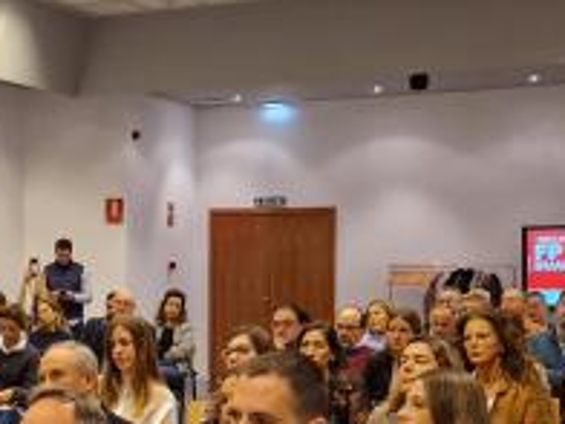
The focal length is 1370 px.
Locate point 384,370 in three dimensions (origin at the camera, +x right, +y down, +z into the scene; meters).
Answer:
(0.56, 0.89, 7.87)

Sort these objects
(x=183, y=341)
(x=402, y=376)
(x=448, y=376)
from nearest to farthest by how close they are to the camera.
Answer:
(x=448, y=376), (x=402, y=376), (x=183, y=341)

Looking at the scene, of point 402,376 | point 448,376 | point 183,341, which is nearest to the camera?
point 448,376

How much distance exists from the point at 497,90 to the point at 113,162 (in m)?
4.37

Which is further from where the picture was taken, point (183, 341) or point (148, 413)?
point (183, 341)

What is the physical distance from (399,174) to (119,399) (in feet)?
35.8

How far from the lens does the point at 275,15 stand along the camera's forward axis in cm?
1478

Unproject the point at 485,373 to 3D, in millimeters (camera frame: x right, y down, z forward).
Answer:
(829, 680, 5974)

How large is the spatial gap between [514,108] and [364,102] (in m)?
1.68

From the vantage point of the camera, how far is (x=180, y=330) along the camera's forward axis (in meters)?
11.4

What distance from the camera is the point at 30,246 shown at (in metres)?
14.9

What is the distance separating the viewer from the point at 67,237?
48.8 feet

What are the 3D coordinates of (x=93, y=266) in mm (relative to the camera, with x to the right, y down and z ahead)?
(-2059, 592, 15025)

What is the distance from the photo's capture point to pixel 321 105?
1689cm

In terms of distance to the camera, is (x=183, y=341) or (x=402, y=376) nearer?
(x=402, y=376)

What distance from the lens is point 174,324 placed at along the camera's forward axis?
37.5 feet

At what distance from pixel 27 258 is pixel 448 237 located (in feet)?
15.8

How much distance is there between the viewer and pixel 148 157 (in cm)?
1602

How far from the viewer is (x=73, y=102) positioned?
15.2 metres

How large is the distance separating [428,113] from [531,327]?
673cm

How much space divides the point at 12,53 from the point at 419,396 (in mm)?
10759

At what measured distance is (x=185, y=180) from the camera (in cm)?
1720
